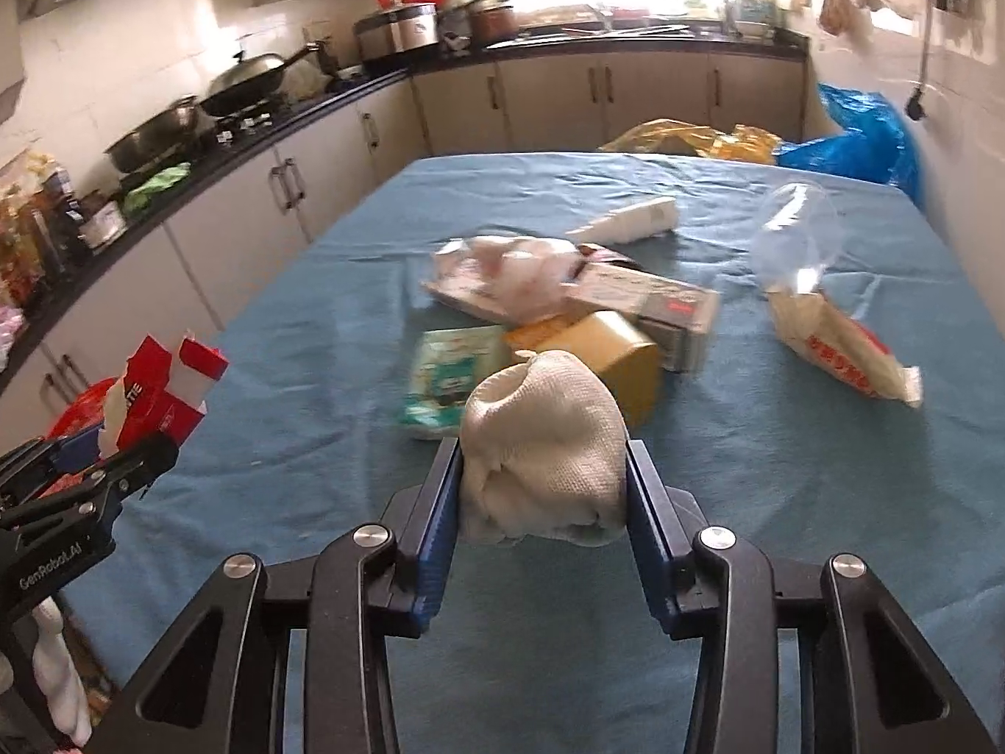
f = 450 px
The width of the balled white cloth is 41mm.
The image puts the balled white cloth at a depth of 108mm.
